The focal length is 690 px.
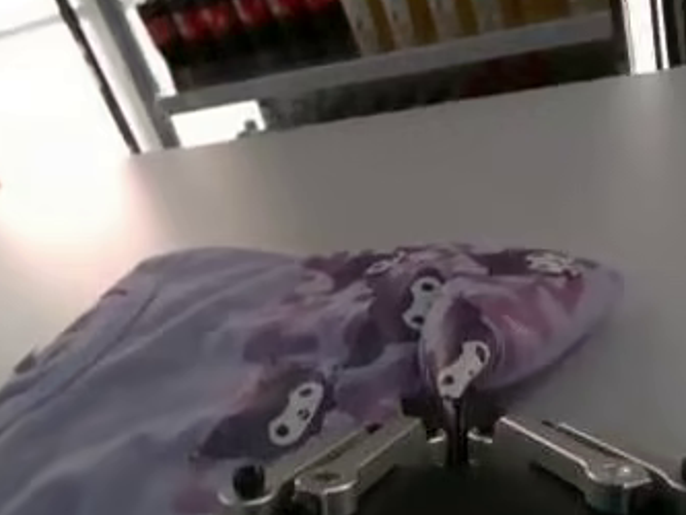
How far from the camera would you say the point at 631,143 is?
0.41 meters

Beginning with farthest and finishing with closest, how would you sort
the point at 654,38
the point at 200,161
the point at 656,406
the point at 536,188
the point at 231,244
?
the point at 654,38 > the point at 200,161 > the point at 231,244 > the point at 536,188 > the point at 656,406

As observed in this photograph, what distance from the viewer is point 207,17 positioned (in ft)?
4.15

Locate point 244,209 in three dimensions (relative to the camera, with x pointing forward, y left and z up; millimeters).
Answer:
(528, 72, 36)

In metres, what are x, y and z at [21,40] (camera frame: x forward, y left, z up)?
(2.453, 1.069, 0.732)

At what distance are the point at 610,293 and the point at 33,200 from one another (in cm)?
63.4

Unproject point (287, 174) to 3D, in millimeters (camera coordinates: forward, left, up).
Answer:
(561, 43, 67)

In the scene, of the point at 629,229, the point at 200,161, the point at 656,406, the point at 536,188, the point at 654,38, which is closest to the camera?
the point at 656,406

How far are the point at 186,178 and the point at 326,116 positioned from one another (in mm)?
838

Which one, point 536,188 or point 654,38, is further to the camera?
point 654,38

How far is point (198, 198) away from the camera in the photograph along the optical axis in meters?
0.58

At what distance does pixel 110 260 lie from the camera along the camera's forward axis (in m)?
0.53

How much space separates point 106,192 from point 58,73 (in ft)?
6.57

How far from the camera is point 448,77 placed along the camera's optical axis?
1.29m

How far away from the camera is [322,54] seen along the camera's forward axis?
1219 millimetres

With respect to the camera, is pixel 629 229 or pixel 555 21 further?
pixel 555 21

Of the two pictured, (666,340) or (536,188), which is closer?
(666,340)

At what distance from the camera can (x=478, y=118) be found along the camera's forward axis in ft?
1.74

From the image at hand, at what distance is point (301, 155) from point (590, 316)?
37.2 centimetres

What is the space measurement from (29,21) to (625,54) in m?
2.13

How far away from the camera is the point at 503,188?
41.1cm

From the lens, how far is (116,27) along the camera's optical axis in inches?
85.43

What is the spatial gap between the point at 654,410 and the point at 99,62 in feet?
4.25
